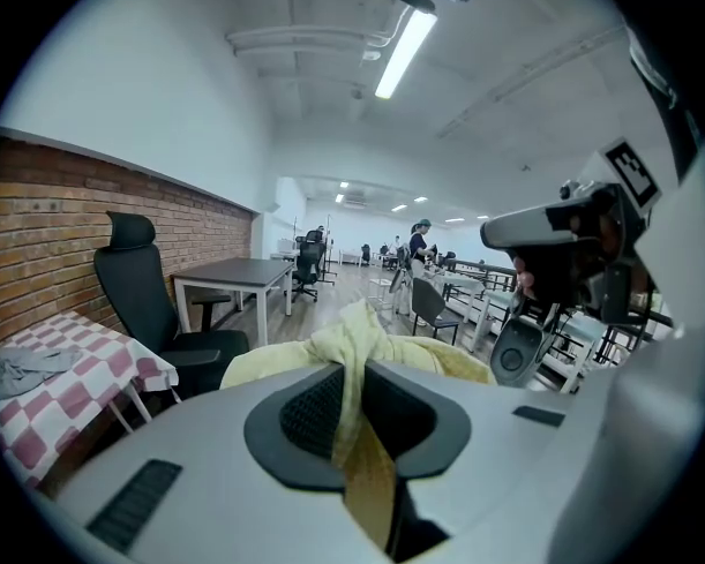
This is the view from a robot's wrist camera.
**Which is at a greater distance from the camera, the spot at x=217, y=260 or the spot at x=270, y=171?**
spot at x=270, y=171

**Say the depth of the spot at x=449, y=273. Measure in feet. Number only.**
8.7

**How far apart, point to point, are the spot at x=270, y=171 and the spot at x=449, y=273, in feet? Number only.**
10.7

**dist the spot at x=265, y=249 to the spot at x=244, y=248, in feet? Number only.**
1.4

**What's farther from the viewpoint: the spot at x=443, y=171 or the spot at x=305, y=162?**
spot at x=443, y=171

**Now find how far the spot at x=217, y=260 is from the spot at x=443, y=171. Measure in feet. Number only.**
12.3

